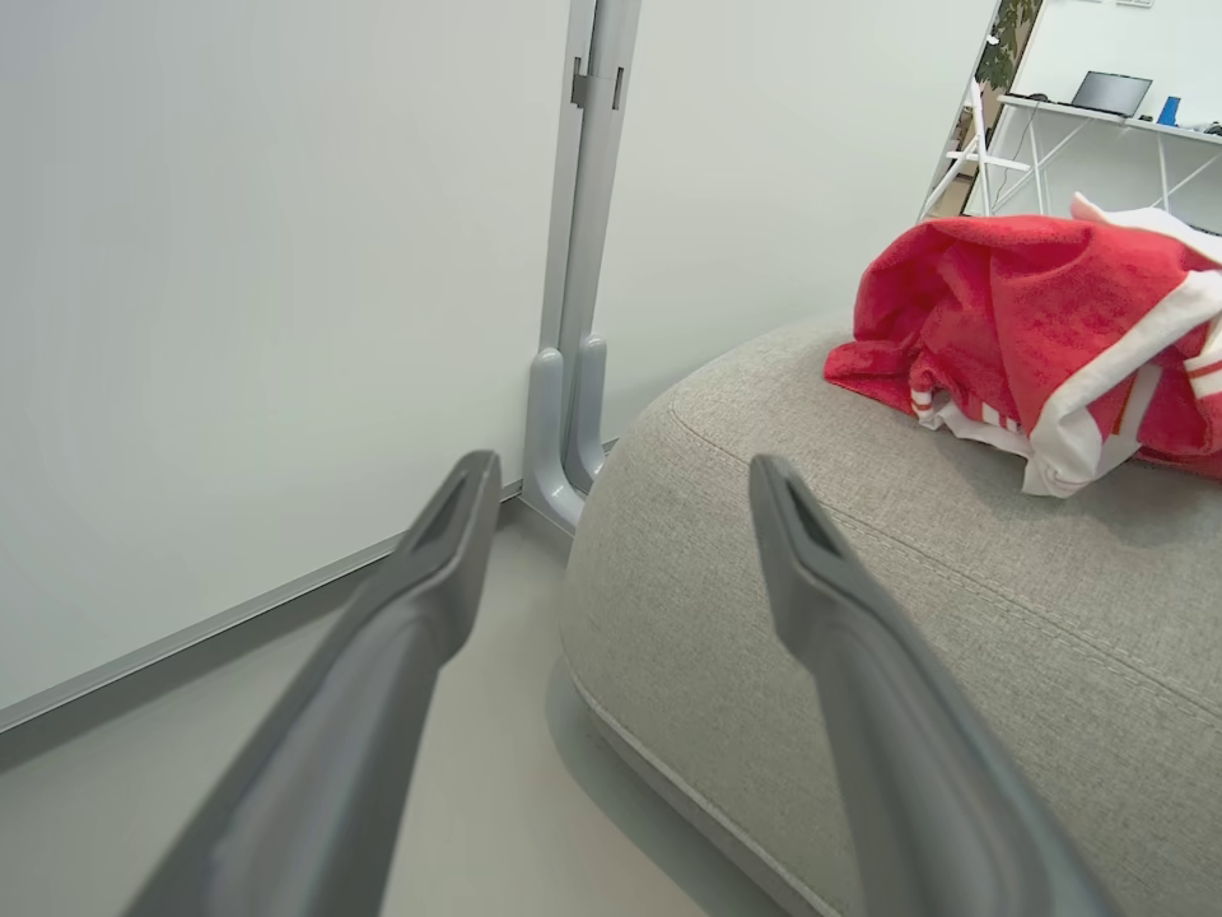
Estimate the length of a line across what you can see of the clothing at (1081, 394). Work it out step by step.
Actual span ≈ 13.4 cm
Endpoints: (1038, 494), (1161, 212)
Span in pixels = √((1161 - 1038)² + (494 - 212)²) = 308 px
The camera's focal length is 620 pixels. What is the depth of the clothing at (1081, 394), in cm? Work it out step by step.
Depth = focal length × actual span / span in pixels = 620 × 13.4 / 308 = 27.0 cm
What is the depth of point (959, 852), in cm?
5.2
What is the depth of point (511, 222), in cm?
54.0
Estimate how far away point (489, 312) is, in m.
0.566
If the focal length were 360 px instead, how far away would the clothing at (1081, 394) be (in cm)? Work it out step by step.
Depth = focal length × actual span / span in pixels = 360 × 13.4 / 308 = 15.7 cm
